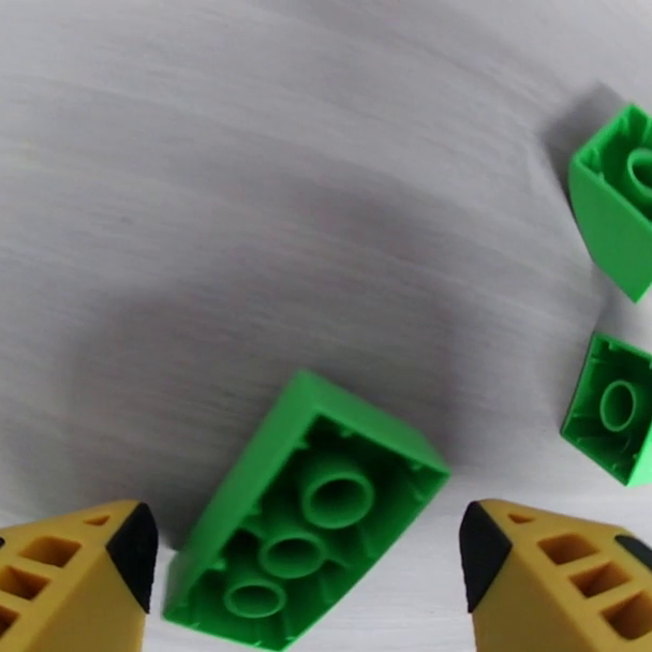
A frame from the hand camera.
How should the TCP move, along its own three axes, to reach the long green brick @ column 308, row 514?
right: 0.0 centimeters, up: 1.8 centimeters and back: 0.7 centimeters
